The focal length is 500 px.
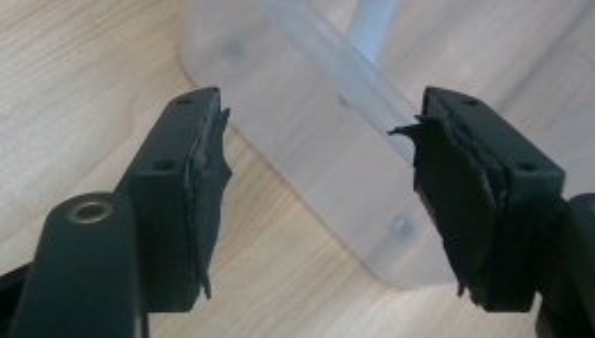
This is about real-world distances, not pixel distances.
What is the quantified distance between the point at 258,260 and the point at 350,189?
5.7cm

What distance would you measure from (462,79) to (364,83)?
164 millimetres

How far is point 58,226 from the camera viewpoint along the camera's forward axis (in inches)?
2.76

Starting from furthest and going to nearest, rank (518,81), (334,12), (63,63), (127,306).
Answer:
(518,81) → (334,12) → (63,63) → (127,306)

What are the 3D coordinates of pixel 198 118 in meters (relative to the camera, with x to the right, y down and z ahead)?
(-0.019, -0.010, 0.096)

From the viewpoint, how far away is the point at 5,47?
0.217 metres

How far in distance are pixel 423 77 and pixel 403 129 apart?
0.161 metres

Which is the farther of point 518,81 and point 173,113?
point 518,81

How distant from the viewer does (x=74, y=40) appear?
22.7 cm

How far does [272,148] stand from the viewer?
0.238m

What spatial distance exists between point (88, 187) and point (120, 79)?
0.174ft

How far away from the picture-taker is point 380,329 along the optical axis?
8.94 inches

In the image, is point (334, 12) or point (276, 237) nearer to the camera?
point (276, 237)

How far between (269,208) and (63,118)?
3.92 inches

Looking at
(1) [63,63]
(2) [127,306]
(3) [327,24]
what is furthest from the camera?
(1) [63,63]

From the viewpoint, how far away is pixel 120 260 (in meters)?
0.064

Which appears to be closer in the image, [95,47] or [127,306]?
[127,306]

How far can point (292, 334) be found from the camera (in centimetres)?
21.5

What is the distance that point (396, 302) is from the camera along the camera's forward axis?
0.765 ft

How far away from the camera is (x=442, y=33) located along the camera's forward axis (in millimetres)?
292

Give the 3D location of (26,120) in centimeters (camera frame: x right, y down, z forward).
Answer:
(-11.7, -2.1, 21.0)

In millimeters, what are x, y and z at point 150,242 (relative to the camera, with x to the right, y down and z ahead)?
(-24, 12, 81)

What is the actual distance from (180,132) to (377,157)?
173mm
